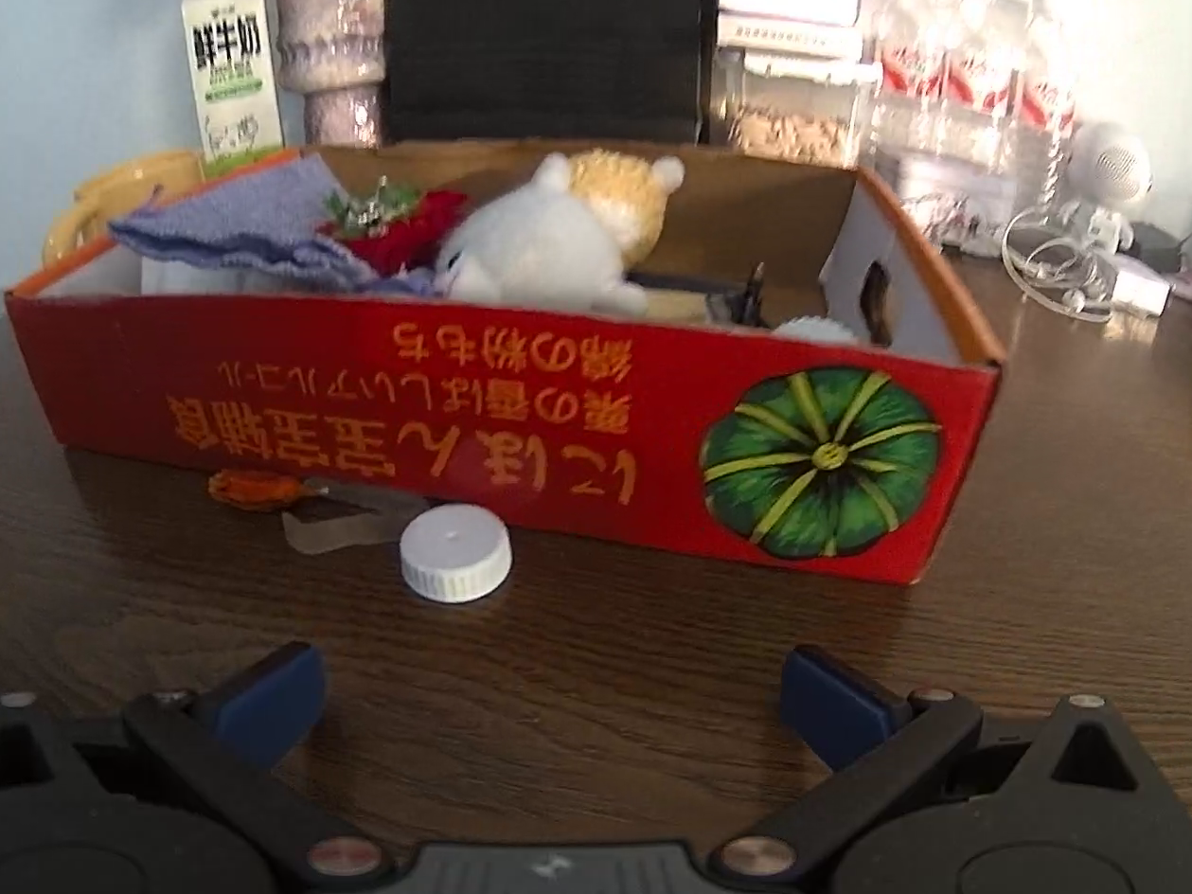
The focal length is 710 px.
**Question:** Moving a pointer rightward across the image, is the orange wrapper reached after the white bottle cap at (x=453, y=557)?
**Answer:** No.

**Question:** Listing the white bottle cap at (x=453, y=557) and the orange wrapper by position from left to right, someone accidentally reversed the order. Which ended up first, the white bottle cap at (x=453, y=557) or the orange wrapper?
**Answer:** The white bottle cap.

